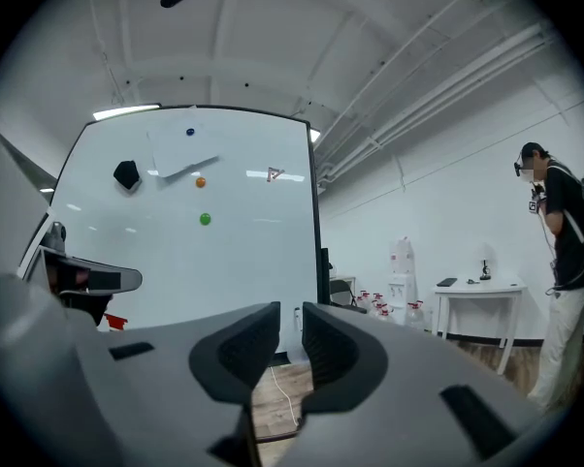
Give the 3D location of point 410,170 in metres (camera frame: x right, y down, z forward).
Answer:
(1.842, -0.973, 1.798)

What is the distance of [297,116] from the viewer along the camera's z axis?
2354 mm

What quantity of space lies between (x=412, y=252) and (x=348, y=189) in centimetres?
186.7

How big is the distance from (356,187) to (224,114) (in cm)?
293.9

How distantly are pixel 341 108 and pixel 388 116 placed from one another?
0.845m

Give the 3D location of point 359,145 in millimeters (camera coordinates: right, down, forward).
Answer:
(1096, -1415, 2038)

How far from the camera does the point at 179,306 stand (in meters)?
0.312

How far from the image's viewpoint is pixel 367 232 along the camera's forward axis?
8.373ft

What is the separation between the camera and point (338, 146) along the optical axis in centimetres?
258.8

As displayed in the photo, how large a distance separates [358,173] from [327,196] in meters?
1.077

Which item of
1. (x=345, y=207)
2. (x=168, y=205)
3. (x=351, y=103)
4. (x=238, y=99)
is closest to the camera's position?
(x=168, y=205)

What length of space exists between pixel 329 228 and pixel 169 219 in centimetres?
347.5

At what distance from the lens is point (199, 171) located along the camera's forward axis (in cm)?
39.2

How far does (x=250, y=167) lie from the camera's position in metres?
0.449

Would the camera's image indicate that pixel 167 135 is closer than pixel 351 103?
Yes

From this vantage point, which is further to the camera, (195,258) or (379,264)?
(379,264)

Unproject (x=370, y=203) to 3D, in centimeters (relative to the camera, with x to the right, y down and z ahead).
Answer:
(146.3, -54.9, 253.3)

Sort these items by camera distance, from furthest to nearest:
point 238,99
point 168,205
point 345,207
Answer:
point 345,207, point 238,99, point 168,205

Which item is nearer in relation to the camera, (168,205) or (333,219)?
(168,205)

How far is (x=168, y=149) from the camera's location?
365 millimetres

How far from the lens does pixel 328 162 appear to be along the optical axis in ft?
9.665

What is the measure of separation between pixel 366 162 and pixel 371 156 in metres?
0.153

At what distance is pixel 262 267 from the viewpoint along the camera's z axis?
0.404 metres
